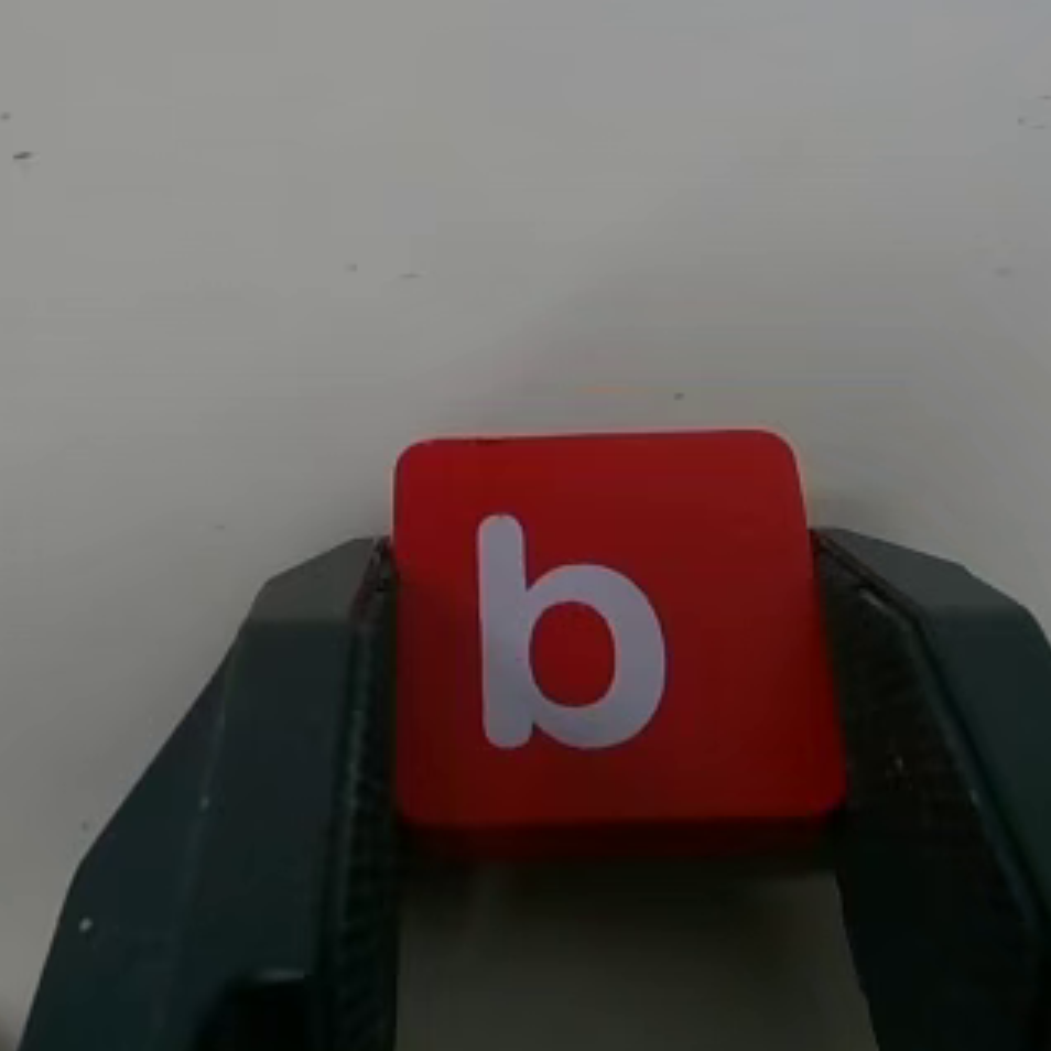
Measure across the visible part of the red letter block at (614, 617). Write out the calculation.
Physical size ≈ 3.0 cm
Edges: (608, 438), (622, 851)
Size in the image = √((622 - 608)² + (851 - 438)²) = 413 px
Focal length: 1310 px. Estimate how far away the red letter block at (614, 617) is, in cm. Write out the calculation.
Depth = focal length × physical size / size in the image = 1310 × 3.0 / 413 = 9.5 cm
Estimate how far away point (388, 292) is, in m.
0.118
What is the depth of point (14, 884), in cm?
8.9
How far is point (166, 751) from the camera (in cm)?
7.0
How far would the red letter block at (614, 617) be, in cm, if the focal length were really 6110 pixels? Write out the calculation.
Depth = focal length × physical size / size in the image = 6110 × 3.0 / 413 = 44.4 cm
